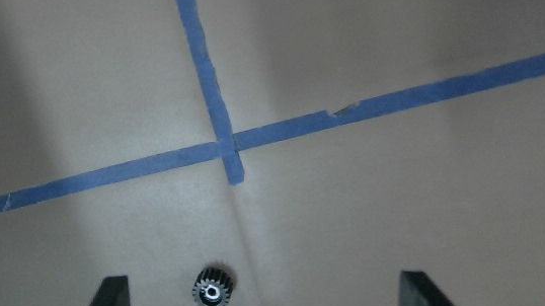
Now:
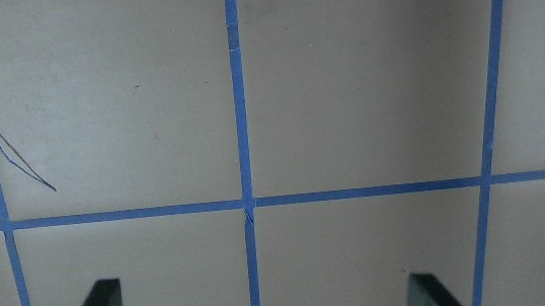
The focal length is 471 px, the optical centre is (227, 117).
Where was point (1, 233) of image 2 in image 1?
out of view
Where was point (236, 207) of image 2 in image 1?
out of view
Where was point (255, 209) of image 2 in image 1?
out of view
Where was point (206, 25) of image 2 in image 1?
out of view
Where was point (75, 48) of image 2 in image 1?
[451, 222]
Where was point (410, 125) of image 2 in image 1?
out of view
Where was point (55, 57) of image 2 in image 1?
[414, 241]
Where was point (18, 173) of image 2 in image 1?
out of view
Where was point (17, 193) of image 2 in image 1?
out of view
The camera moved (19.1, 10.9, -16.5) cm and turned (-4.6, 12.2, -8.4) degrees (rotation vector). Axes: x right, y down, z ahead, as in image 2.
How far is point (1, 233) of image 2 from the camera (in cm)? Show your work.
Match in image 1: out of view, so can't triangulate
Depth ≈ 47.8 cm
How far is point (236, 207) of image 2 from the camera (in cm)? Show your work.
Match in image 1: out of view, so can't triangulate
Depth ≈ 47.5 cm
